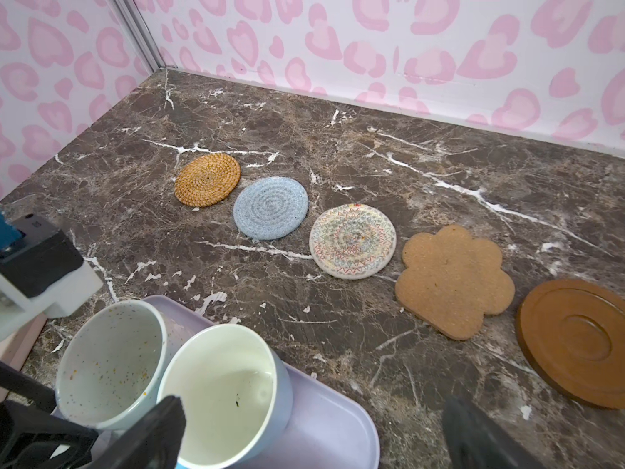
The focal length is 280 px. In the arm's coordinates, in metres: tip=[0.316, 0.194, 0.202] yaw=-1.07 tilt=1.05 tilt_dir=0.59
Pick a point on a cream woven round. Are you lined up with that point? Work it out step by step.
Cream woven round: at (352, 241)
Spot straight below the gripper: (340, 430)
Error right in the image ≈ 0.028 m
Error up in the image ≈ 0.186 m
Image right, in the arm's axes = (cos(yaw), sin(yaw)) = (cos(-1.07), sin(-1.07)) = (0.480, -0.877)
Image up, in the arm's axes = (-sin(yaw), cos(yaw)) = (0.877, 0.480)
Move = error right · image right + error up · image up = 0.028 · (0.480, -0.877) + 0.186 · (0.877, 0.480) = (0.177, 0.065) m
Goal = tip + move = (0.316, 0.194) + (0.177, 0.065) = (0.493, 0.259) m
Length of the move = √(0.177² + 0.065²) = 0.189 m
Lined up (within 0.02 m)? 0.189 ≥ 0.02, so no
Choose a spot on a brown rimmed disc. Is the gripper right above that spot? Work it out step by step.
Brown rimmed disc: at (591, 343)
Spot straight below the gripper: (340, 430)
Error right in the image ≈ 0.235 m
Error up in the image ≈ 0.061 m
Image right, in the arm's axes = (cos(yaw), sin(yaw)) = (cos(-1.07), sin(-1.07)) = (0.480, -0.877)
Image up, in the arm's axes = (-sin(yaw), cos(yaw)) = (0.877, 0.480)
Move = error right · image right + error up · image up = 0.235 · (0.480, -0.877) + 0.061 · (0.877, 0.480) = (0.166, -0.177) m
Goal = tip + move = (0.316, 0.194) + (0.166, -0.177) = (0.482, 0.017) m
Length of the move = √(0.166² + (-0.177)²) = 0.243 m
Lined up (within 0.02 m)? 0.243 ≥ 0.02, so no
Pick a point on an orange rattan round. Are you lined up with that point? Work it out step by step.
Orange rattan round: at (207, 179)
Spot straight below the gripper: (340, 430)
Error right in the image ≈ -0.189 m
Error up in the image ≈ 0.320 m
Image right, in the arm's axes = (cos(yaw), sin(yaw)) = (cos(-1.07), sin(-1.07)) = (0.480, -0.877)
Image up, in the arm's axes = (-sin(yaw), cos(yaw)) = (0.877, 0.480)
Move = error right · image right + error up · image up = -0.189 · (0.480, -0.877) + 0.320 · (0.877, 0.480) = (0.190, 0.319) m
Goal = tip + move = (0.316, 0.194) + (0.190, 0.319) = (0.506, 0.513) m
Length of the move = √(0.190² + 0.319²) = 0.371 m
Lined up (within 0.02 m)? 0.371 ≥ 0.02, so no
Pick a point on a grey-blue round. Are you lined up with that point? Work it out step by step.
Grey-blue round: at (271, 207)
Spot straight below the gripper: (340, 430)
Error right in the image ≈ -0.080 m
Error up in the image ≈ 0.252 m
Image right, in the arm's axes = (cos(yaw), sin(yaw)) = (cos(-1.07), sin(-1.07)) = (0.480, -0.877)
Image up, in the arm's axes = (-sin(yaw), cos(yaw)) = (0.877, 0.480)
Move = error right · image right + error up · image up = -0.080 · (0.480, -0.877) + 0.252 · (0.877, 0.480) = (0.183, 0.191) m
Goal = tip + move = (0.316, 0.194) + (0.183, 0.191) = (0.499, 0.385) m
Length of the move = √(0.183² + 0.191²) = 0.265 m
Lined up (within 0.02 m)? 0.265 ≥ 0.02, so no
